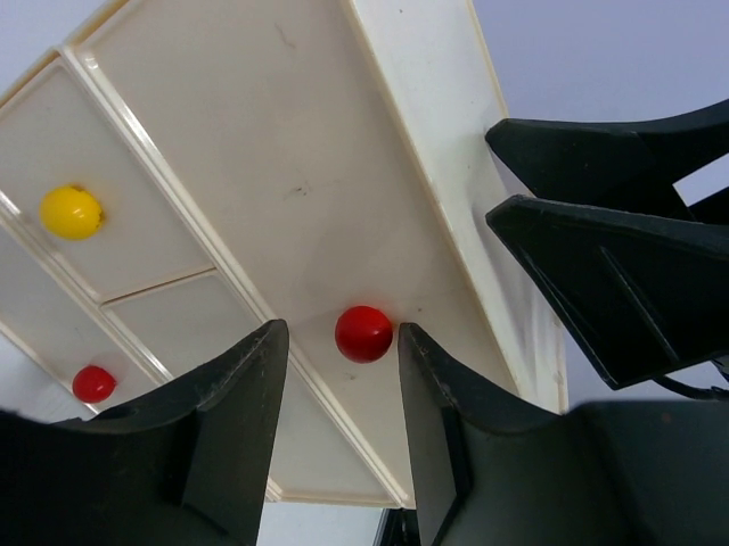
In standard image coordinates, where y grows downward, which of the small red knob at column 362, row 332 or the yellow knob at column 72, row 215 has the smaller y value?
the yellow knob

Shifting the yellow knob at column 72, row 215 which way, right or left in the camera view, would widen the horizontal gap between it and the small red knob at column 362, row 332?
left

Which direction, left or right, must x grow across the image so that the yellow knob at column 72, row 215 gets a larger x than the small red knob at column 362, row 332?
left

